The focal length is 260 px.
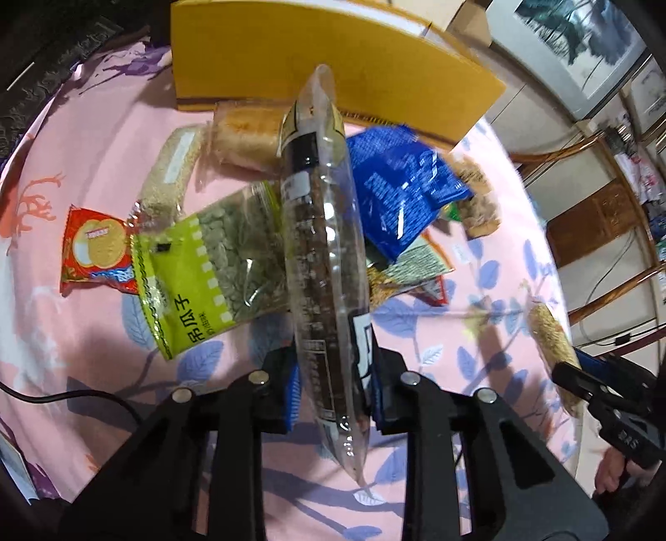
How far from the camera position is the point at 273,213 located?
14.3 centimetres

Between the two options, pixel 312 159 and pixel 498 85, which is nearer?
pixel 312 159

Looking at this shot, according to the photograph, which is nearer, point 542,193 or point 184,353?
point 184,353

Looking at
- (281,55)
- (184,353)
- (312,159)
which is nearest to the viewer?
(312,159)

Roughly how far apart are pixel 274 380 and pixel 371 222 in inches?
3.53

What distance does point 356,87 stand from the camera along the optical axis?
19.7 cm

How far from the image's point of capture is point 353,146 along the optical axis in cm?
14.9

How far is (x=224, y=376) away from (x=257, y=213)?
98mm

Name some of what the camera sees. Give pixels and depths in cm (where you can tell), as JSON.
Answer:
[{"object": "green seed bag", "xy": [208, 266], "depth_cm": 13.0}, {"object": "red biscuit pack", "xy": [98, 249]}, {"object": "blue bag", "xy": [399, 192], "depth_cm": 14.1}]

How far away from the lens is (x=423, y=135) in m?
0.259

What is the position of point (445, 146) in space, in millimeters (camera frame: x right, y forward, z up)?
(142, 274, 149)

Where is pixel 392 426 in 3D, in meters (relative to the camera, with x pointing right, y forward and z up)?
(0.018, 0.066, -0.050)

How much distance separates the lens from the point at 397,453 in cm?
13.8

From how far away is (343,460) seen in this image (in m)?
0.080

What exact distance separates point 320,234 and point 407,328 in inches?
4.83

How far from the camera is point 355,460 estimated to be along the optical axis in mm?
80

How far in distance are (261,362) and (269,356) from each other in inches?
2.23

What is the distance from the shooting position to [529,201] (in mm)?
313
